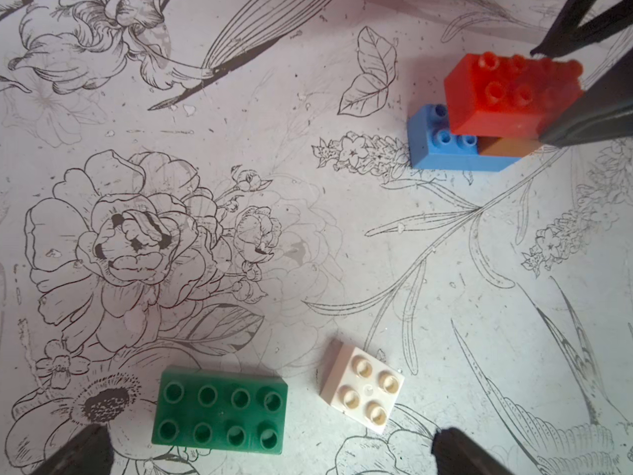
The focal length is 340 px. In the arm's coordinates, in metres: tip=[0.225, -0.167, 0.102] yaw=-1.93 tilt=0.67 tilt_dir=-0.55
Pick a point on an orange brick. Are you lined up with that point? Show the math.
Orange brick: at (507, 146)
Where the gripper would land if lowered vertically: (254, 393)
Offset right in the image ≈ 0.147 m
Offset up in the image ≈ 0.127 m
Image right, in the arm's axes = (cos(yaw), sin(yaw)) = (cos(-1.93), sin(-1.93)) = (-0.352, -0.936)
Image up, in the arm's axes = (-sin(yaw), cos(yaw)) = (0.936, -0.352)
Move = offset right × image right + offset up × image up = 0.147 × (-0.352, -0.936) + 0.127 × (0.936, -0.352) = (0.067, -0.182) m
Goal = tip + move = (0.225, -0.167) + (0.067, -0.182) = (0.292, -0.349) m
Length of the move = √(0.067² + (-0.182)²) = 0.194 m
Lined up (within 0.02 m)? 0.194 ≥ 0.02, so no
